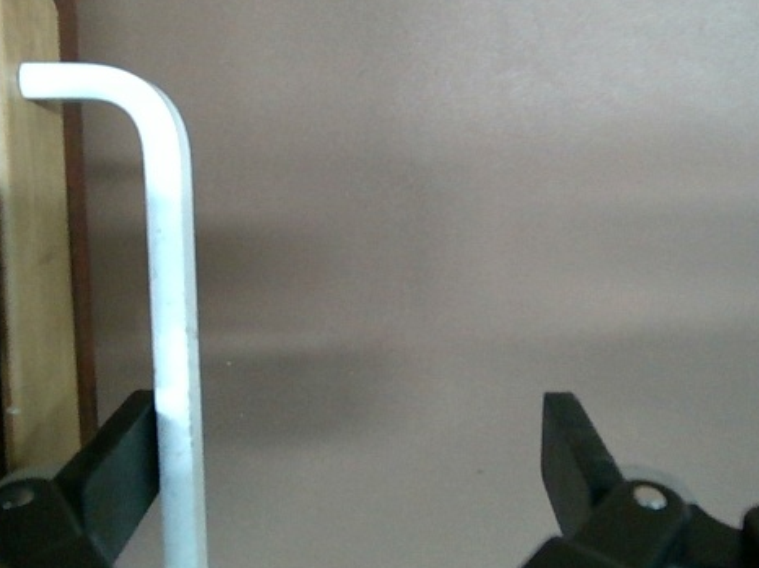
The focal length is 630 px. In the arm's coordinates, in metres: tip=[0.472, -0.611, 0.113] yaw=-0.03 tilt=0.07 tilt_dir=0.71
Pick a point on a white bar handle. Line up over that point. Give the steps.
White bar handle: pixel (43, 80)
Going straight down, the gripper lands at: (360, 320)
Offset right in the image ~ -0.067 m
Offset up in the image ~ 0.089 m
Image right, in the arm's axes = (cos(yaw), sin(yaw)) = (cos(-0.03), sin(-0.03)) = (1.000, -0.030)
Image up, in the arm's axes = (-sin(yaw), cos(yaw)) = (0.030, 1.000)
Move = offset right * image right + offset up * image up = -0.067 * (1.000, -0.030) + 0.089 * (0.030, 1.000) = (-0.064, 0.091) m
Target = tip + move = (0.472, -0.611) + (-0.064, 0.091) = (0.408, -0.520) m
Distance to move = sqrt((-0.064)**2 + 0.091**2) = 0.111 m
Already lined up (within 0.02 m)? 0.111 >= 0.02, so no
